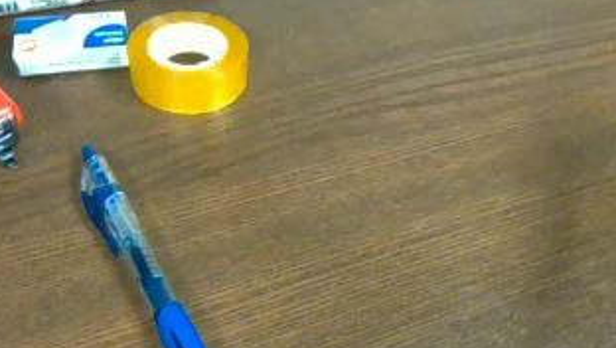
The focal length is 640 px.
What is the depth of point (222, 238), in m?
0.258
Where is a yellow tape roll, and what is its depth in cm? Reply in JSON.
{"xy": [186, 46], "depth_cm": 30.7}
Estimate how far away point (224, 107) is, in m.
0.304
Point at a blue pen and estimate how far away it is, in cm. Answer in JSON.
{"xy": [107, 206], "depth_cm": 25.0}
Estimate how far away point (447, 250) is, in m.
0.266
